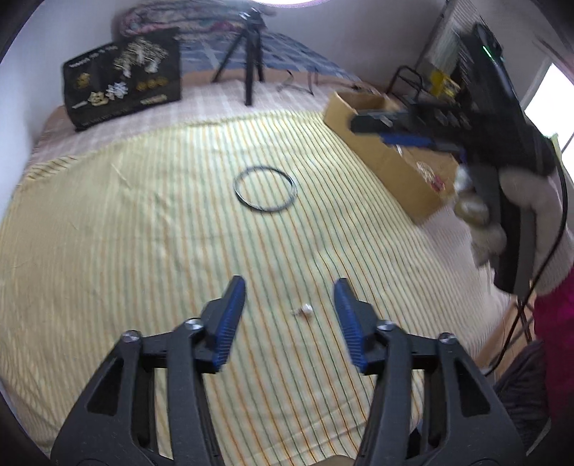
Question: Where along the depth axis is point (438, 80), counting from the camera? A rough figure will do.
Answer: 139cm

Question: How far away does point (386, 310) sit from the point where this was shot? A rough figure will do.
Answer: 21cm

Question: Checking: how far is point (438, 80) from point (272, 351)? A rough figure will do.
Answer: 250cm

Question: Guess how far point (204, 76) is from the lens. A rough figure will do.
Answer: 40cm

